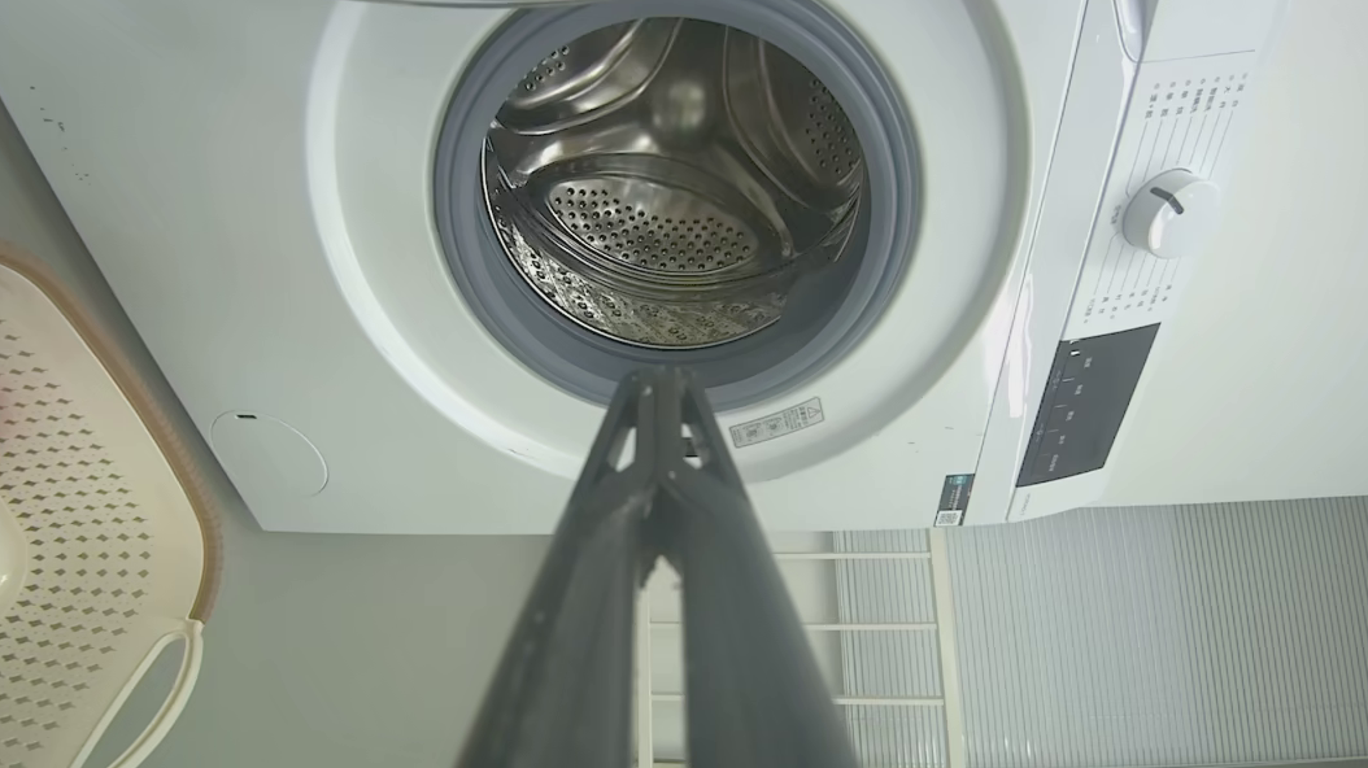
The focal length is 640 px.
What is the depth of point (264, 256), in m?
0.474
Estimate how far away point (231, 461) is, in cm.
60.5
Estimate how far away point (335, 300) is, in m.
0.491
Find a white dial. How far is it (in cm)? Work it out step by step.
Location: (1172, 213)
Opposite edges: (1153, 253), (1192, 173)
Span in pixels = √((1192 − 1153)² + (253 − 173)²) = 89 px
True span ≈ 5.6 cm
Depth = focal length × true span ÷ span in pixels = 640 × 5.6 ÷ 89 = 40.3 cm
